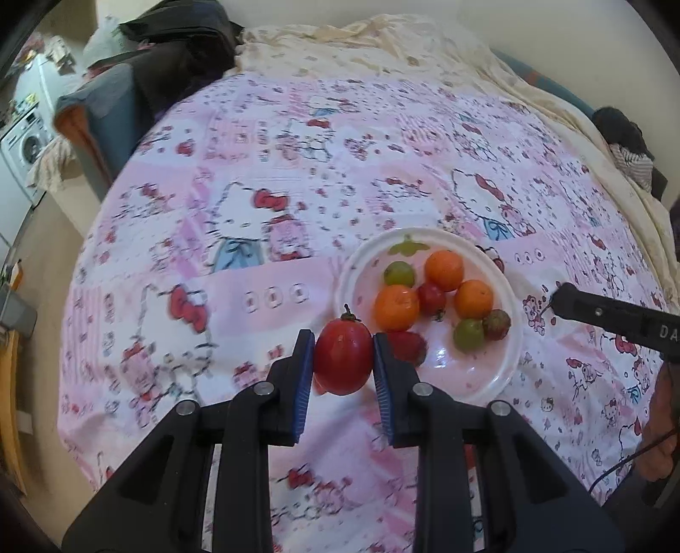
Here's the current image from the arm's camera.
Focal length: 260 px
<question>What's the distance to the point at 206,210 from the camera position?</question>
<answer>264 mm</answer>
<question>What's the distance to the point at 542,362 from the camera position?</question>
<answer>209 mm</answer>
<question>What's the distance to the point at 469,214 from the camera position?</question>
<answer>315 mm</answer>
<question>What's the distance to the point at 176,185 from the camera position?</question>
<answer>262 mm</answer>
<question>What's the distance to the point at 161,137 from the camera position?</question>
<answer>269 mm</answer>
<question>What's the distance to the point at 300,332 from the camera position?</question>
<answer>117 mm</answer>
